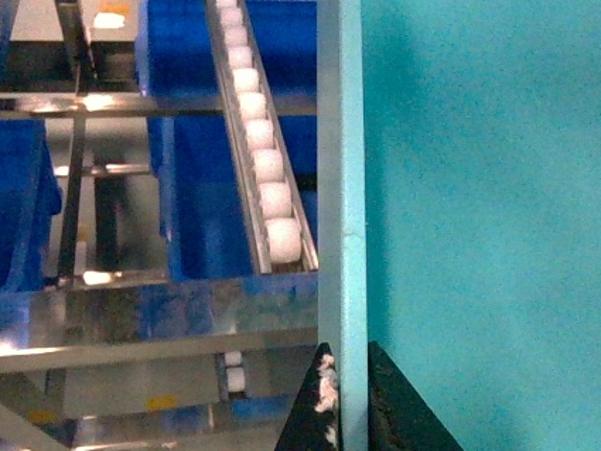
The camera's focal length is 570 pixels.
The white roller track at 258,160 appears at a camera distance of 434mm.
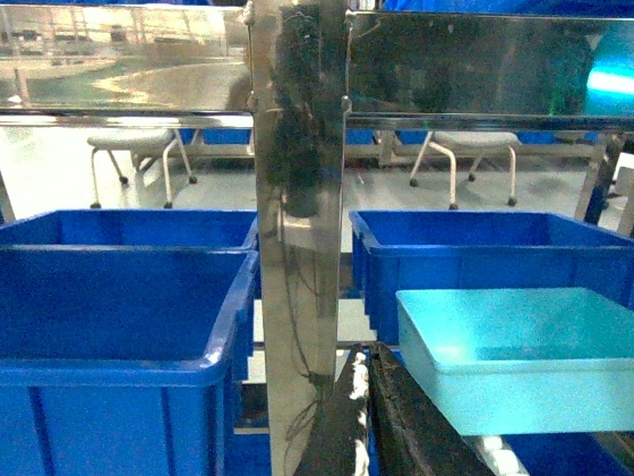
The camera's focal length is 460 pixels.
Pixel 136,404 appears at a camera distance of 345mm.
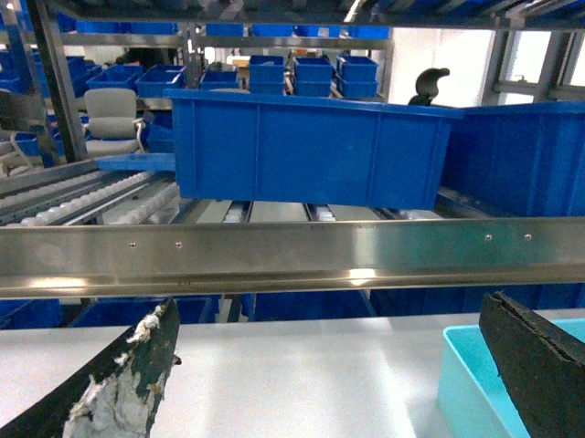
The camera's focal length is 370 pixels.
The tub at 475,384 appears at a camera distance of 338mm.
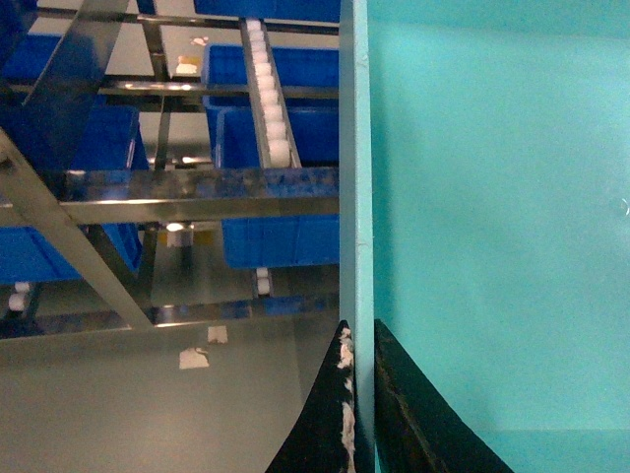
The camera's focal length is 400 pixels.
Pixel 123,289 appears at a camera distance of 543mm.
